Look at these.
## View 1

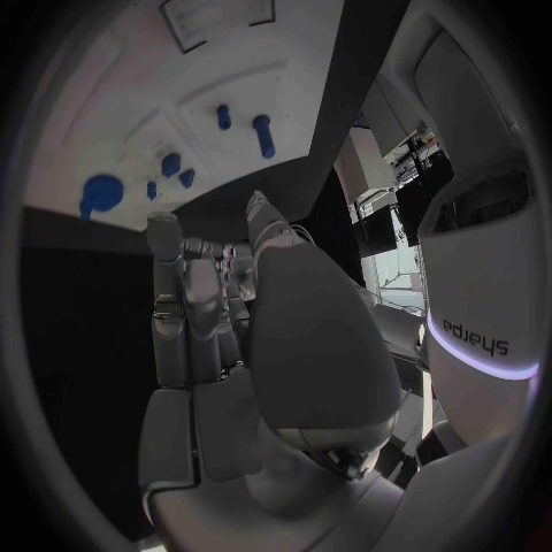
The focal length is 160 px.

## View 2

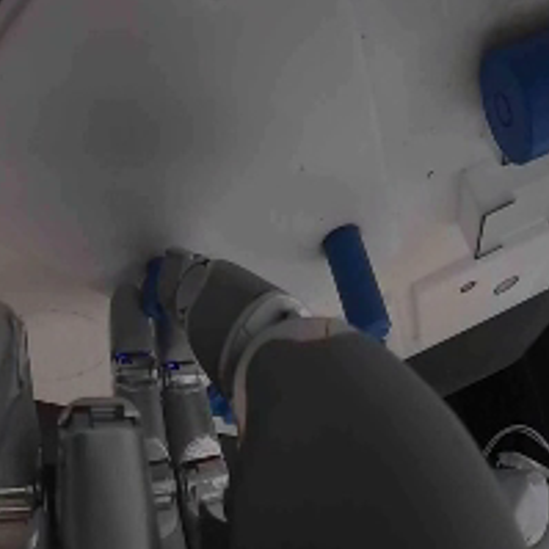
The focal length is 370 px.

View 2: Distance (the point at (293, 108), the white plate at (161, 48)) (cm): 4
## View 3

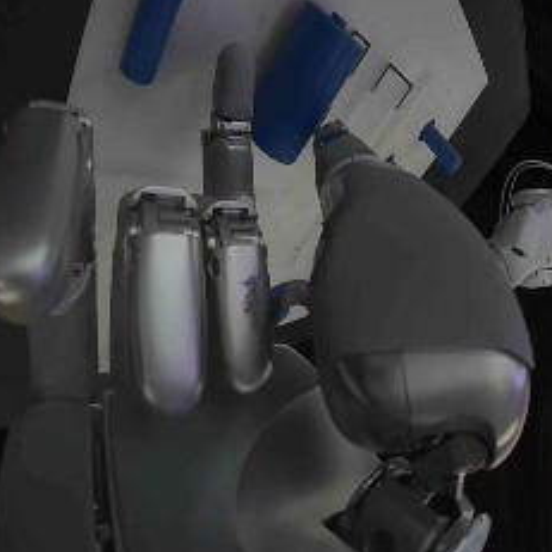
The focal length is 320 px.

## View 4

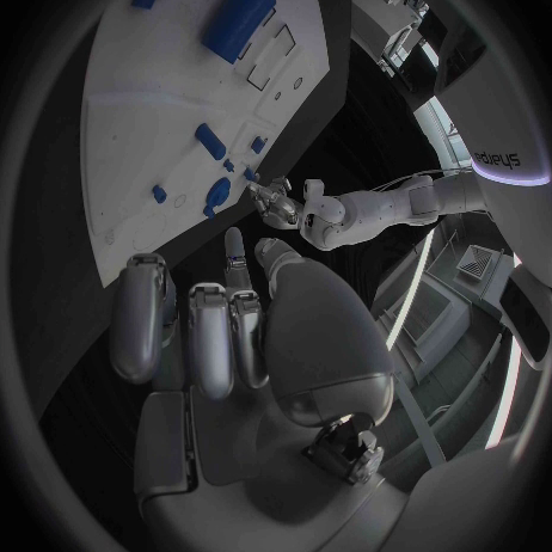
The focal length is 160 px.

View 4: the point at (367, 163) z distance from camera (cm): 124
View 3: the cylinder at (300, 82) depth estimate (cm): 13
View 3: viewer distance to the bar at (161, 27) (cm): 9
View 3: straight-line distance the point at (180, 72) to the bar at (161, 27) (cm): 3
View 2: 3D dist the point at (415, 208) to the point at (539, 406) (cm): 149
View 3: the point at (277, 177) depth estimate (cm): 21
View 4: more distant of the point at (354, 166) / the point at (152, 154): point at (354, 166)
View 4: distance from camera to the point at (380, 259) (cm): 154
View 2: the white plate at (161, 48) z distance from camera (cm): 8
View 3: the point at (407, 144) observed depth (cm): 27
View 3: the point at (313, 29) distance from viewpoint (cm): 12
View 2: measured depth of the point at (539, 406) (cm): 122
